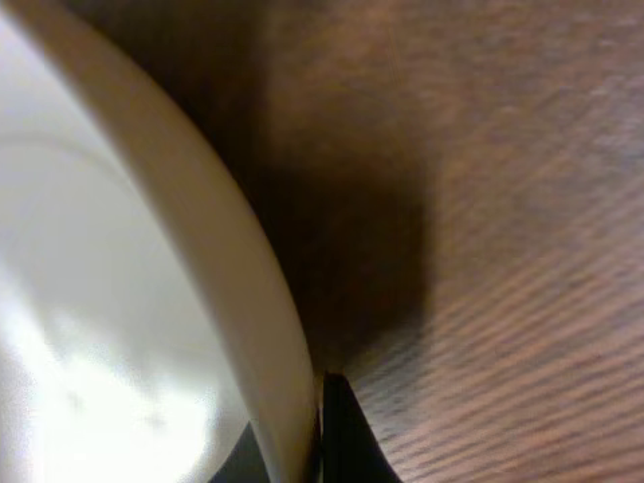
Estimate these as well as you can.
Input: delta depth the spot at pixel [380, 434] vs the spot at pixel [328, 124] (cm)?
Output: Approximately 2.1 centimeters.
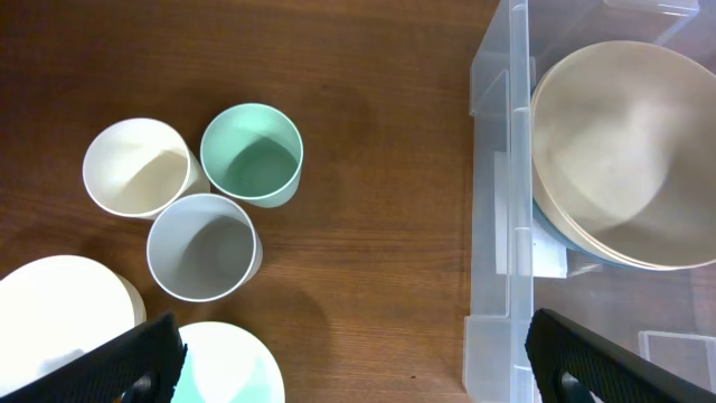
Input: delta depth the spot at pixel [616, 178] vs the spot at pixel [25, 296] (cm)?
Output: Approximately 7.3 centimeters.
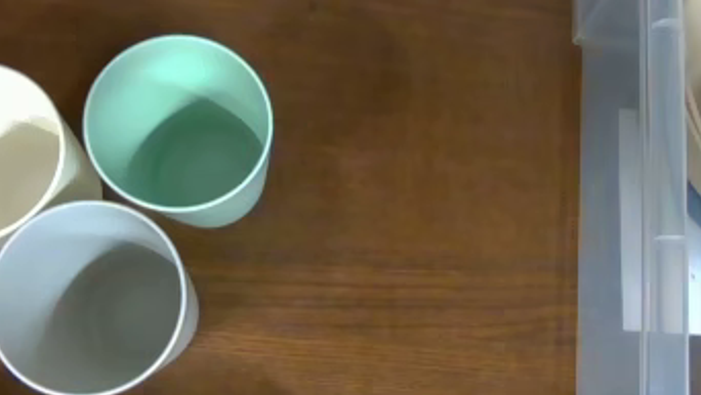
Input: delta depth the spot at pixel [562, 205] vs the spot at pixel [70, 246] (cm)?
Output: Approximately 6.4 centimeters.
